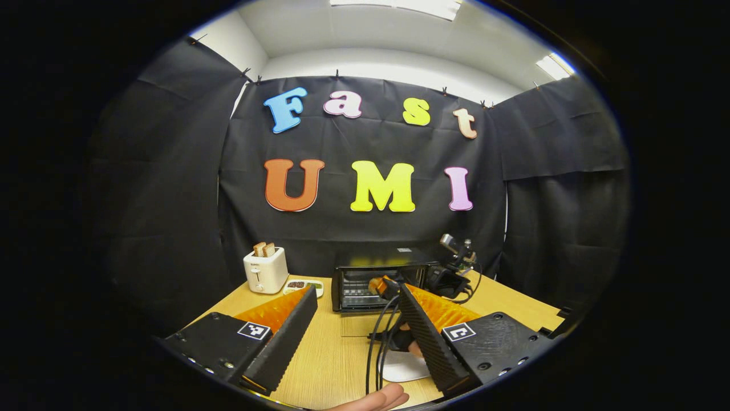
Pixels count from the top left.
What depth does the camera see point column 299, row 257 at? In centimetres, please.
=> 79.9
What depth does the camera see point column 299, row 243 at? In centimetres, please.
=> 80.2
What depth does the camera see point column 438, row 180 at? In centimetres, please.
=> 91.4
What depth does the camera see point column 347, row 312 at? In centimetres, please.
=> 45.7
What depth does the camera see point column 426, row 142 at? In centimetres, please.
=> 92.5
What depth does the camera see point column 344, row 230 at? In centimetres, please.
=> 83.9
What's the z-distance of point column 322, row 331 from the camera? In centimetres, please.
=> 36.1
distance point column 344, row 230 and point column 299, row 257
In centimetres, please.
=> 26.0
